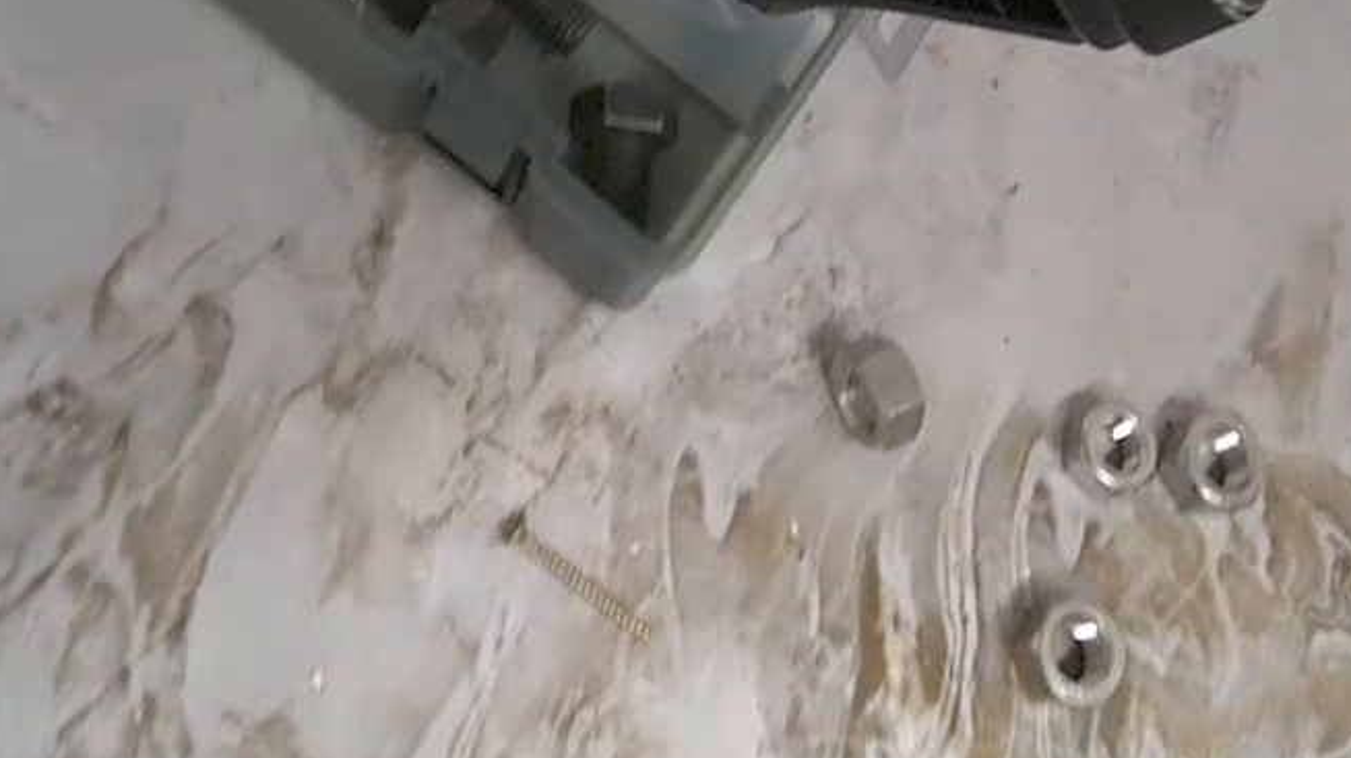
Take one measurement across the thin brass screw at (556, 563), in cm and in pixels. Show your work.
Real size ~ 4.2 cm
Opposite edges: (504, 519), (647, 641)
Apparent size = sqrt((647 - 504)**2 + (641 - 519)**2) = 188 px
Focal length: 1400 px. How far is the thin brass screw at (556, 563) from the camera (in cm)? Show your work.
Depth = focal length * real size / apparent size = 1400 * 4.2 / 188 = 31.3 cm
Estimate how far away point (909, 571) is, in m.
0.346
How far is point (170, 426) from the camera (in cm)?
30.9
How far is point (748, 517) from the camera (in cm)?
33.9
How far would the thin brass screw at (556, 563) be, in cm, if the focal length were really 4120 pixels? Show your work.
Depth = focal length * real size / apparent size = 4120 * 4.2 / 188 = 92.0 cm
